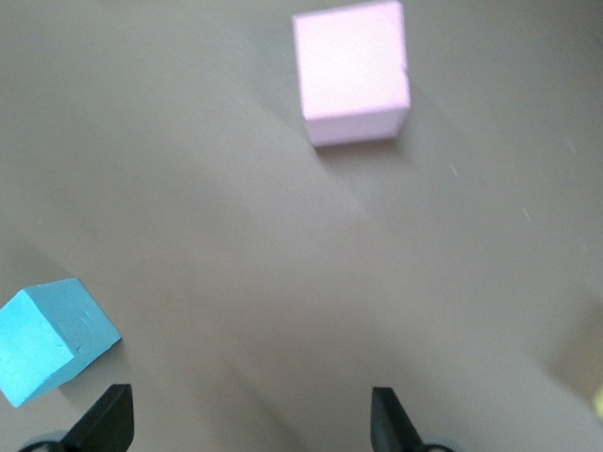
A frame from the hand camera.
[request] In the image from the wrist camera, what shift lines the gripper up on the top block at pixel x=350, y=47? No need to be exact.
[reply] 5 cm right and 17 cm up.
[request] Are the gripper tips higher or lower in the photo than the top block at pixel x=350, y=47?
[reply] Lower.
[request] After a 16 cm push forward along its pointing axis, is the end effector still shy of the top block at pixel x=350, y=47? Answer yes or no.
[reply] No.
